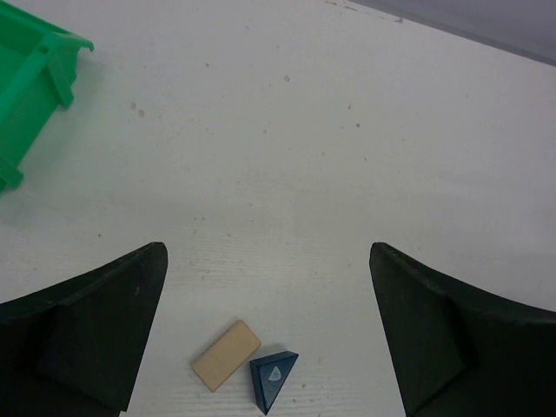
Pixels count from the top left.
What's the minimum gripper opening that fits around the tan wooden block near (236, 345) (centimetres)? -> Roughly 3.0 cm
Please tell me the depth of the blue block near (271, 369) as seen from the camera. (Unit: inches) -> Roughly 11.7 in
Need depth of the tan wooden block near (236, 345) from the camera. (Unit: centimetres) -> Roughly 30.8 cm
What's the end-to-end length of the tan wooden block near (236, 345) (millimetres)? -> Roughly 58 mm
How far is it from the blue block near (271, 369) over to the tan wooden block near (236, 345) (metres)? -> Roughly 0.038 m
